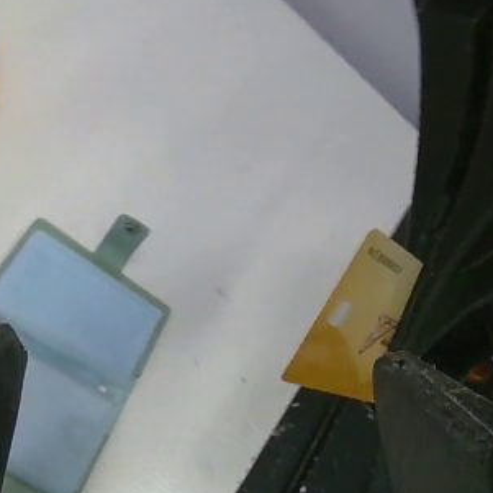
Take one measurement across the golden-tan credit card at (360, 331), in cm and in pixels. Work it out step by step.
Real size ≈ 5.2 cm
Endpoints: (325, 390), (408, 252)
Apparent size = √((408 - 325)² + (390 - 252)²) = 161 px
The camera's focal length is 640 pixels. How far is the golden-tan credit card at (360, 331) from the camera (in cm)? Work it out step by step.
Depth = focal length · real size / apparent size = 640 · 5.2 / 161 = 20.7 cm
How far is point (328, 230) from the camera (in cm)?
55.9
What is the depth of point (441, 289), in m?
0.218
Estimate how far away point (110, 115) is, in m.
0.489
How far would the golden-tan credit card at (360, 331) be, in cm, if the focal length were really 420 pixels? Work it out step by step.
Depth = focal length · real size / apparent size = 420 · 5.2 / 161 = 13.6 cm
